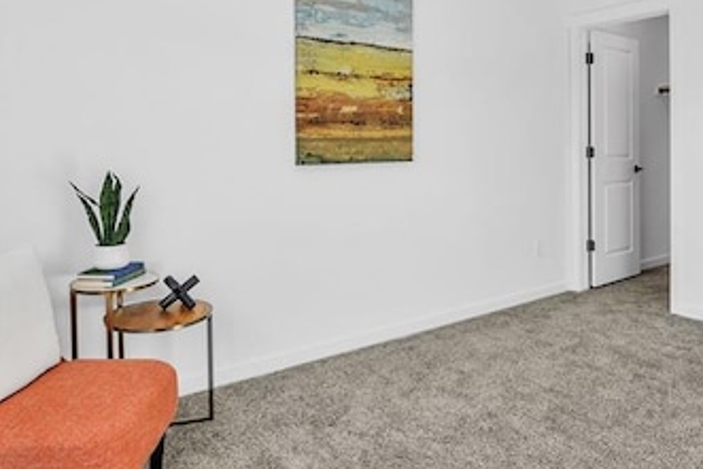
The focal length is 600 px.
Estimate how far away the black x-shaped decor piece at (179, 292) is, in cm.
230.3
